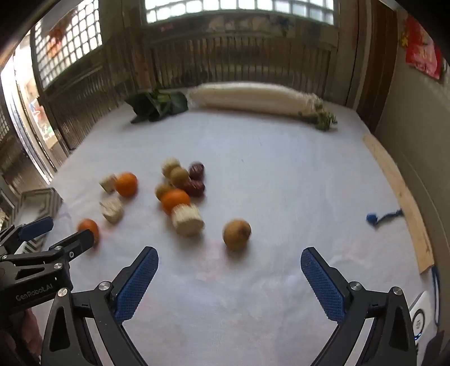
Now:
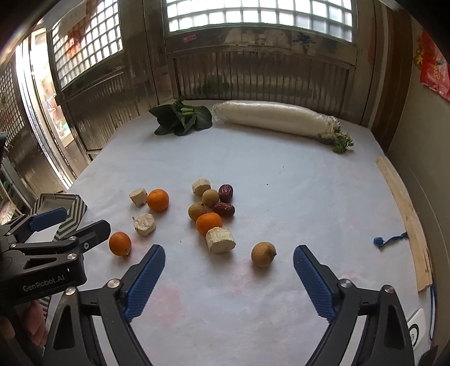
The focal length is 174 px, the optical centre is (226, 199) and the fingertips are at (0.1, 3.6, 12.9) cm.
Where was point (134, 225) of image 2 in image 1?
[101, 212]
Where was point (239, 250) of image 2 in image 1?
[209, 230]
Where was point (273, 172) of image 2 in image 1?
[250, 149]
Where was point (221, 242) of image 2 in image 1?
[188, 222]
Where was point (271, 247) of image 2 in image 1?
[245, 225]
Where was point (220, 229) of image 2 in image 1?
[186, 207]
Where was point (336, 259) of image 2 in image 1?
[326, 237]
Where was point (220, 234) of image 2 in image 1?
[185, 212]
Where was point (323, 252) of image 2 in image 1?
[309, 231]
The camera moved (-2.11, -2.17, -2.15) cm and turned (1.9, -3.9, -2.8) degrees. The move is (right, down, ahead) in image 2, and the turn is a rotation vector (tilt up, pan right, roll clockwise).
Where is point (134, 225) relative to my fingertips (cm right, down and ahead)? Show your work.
In image 1: (101, 212)
Lens distortion: too large to triangulate
Depth: about 21.2 cm
Right of the camera: about -12.7 cm
Down from the camera: about 3.6 cm
Offset = (right, down, depth) - fingertips = (-12.7, 3.6, 21.2) - (0.1, 3.6, 12.9) = (-12.8, 0.0, 8.3) cm
Between the fingers? no
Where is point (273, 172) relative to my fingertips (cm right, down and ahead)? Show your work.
In image 1: (250, 149)
Lens distortion: small
With the camera's turn undone = (250, 149) rotated by (-1.9, 3.9, 2.8) degrees = (264, 156)
Parallax in y = 156 - 172 = -16 px
Pixels from centre = 156 - 199 = -43 px
Depth = (focal length * move down - pixels from centre * move ahead) / parallax = (174 * (-2.17) - (-43) * (-2.15)) / (-16) = (-377.58 - 92.45) / (-16) = -470.03 / (-16) = 29.4 cm
Right of the camera: about 8.1 cm
Down from the camera: about -4.8 cm
Offset = (right, down, depth) - fingertips = (8.1, -4.8, 29.4) - (0.1, 3.6, 12.9) = (8.0, -8.4, 16.5) cm
Between the fingers? no
